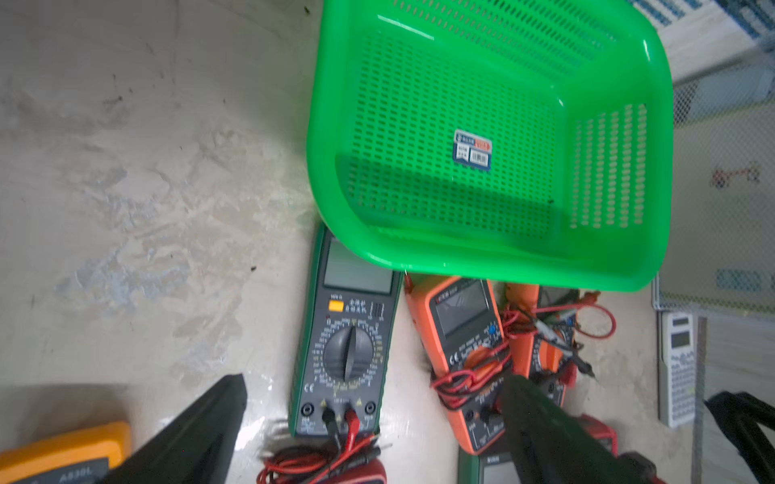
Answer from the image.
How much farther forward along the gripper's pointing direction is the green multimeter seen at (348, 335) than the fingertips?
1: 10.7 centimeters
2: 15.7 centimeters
1
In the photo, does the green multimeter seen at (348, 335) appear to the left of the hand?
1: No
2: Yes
2
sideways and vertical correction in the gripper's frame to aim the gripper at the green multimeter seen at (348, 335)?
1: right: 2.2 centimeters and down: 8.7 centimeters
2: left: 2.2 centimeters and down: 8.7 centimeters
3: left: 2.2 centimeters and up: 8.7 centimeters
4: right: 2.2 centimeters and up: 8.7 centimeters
2
